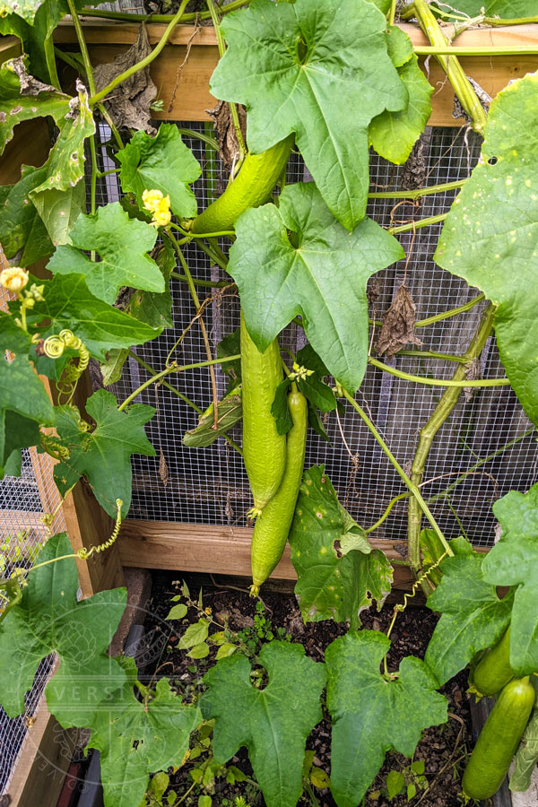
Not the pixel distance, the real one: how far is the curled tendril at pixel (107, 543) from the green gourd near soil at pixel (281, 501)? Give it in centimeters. 36.4 cm
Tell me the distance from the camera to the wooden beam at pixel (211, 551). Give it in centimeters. 177.9 cm
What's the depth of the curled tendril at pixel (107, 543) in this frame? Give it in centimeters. 114.8 cm
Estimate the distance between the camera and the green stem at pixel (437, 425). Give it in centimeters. 142.8 cm
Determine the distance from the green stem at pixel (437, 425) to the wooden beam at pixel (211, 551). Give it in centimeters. 57.7 cm
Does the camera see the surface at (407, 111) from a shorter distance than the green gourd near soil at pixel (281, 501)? Yes
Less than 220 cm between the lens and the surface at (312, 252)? Yes
